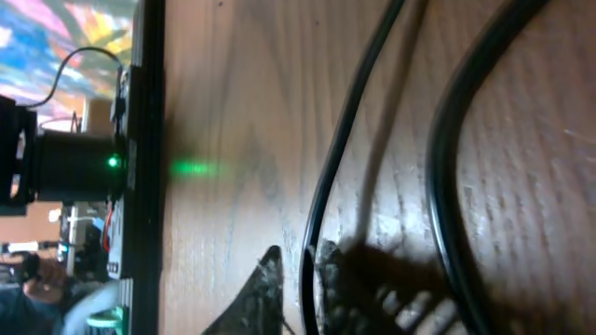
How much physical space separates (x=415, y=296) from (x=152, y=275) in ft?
0.810

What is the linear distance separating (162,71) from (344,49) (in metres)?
0.259

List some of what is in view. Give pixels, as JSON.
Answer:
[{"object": "black cord", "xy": [320, 186]}]

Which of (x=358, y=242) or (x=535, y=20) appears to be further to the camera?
(x=358, y=242)

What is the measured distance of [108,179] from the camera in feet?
0.877

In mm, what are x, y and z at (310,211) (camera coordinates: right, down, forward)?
(5, 15, 102)

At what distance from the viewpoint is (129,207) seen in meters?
0.261

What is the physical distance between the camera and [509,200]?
0.206 feet

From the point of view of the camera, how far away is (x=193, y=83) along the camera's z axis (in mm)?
227

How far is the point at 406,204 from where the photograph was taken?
0.081 meters

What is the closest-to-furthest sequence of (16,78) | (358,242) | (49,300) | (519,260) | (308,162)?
(519,260)
(358,242)
(308,162)
(49,300)
(16,78)

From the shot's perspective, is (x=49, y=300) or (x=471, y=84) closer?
(x=471, y=84)

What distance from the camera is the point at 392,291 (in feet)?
0.268

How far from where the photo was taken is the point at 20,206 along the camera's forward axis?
237 mm

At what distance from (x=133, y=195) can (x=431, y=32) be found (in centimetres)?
26.4

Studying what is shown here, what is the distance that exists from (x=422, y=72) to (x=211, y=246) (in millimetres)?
146

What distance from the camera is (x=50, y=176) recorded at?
0.247 meters

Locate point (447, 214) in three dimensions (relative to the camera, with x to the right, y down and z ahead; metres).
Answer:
(0.036, 0.012, 0.072)
